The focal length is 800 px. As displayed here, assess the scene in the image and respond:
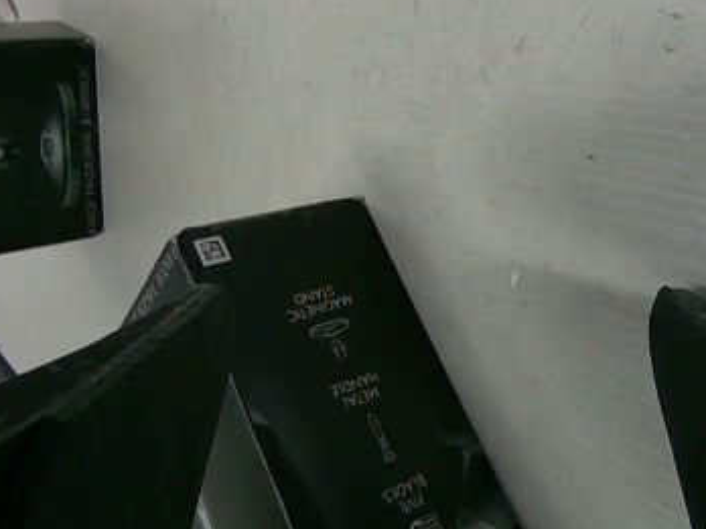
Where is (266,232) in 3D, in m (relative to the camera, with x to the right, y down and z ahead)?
(-0.021, -0.008, 0.203)

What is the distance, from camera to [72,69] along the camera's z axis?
1.196ft

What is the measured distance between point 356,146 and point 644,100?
0.309ft

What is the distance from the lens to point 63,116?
14.61 inches

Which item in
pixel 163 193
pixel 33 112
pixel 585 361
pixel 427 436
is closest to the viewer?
pixel 585 361

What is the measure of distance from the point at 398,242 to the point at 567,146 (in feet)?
0.212

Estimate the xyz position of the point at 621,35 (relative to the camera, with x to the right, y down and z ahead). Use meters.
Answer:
(0.050, -0.043, 0.142)

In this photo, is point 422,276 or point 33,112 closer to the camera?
point 422,276

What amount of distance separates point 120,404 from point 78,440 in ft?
0.036

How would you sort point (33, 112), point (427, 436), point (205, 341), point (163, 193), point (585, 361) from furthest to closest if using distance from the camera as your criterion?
1. point (33, 112)
2. point (163, 193)
3. point (427, 436)
4. point (585, 361)
5. point (205, 341)

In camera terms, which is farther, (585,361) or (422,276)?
(422,276)

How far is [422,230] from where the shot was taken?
0.203 m

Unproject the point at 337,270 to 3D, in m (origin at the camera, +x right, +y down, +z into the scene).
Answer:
(-0.003, 0.001, 0.206)

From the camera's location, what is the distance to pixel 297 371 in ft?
0.617

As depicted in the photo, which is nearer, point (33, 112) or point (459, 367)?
point (459, 367)

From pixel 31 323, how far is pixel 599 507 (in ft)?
1.562

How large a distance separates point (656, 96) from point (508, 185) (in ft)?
0.143

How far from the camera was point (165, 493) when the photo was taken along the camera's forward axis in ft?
0.400

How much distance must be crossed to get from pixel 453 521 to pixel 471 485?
0.011 metres

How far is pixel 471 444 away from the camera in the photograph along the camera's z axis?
19.8cm

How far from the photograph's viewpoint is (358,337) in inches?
7.83

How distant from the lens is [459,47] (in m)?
0.178

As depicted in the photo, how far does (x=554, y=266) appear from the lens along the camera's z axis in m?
0.169
